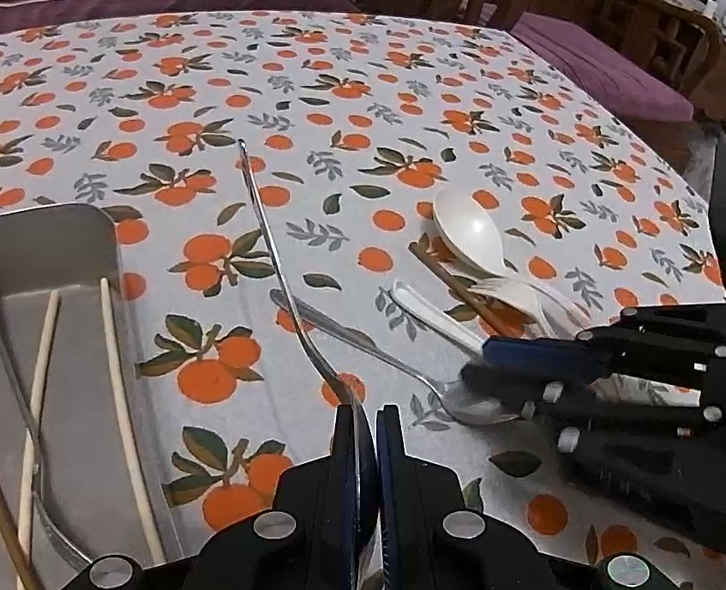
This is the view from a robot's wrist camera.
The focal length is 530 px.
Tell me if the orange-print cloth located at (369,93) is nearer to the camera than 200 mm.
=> no
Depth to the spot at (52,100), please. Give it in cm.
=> From where the picture was taken, the spot at (52,100) is about 38.2 cm away.
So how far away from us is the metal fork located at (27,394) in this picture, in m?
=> The camera sees the metal fork located at (27,394) at a depth of 0.207 m.
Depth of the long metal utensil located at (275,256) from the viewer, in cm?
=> Seen from the camera, the long metal utensil located at (275,256) lies at a depth of 30.2 cm.
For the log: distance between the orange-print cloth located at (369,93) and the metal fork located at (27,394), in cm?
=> Straight-line distance, the orange-print cloth located at (369,93) to the metal fork located at (27,394): 39.2 cm.
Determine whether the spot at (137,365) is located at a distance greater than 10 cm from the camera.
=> yes
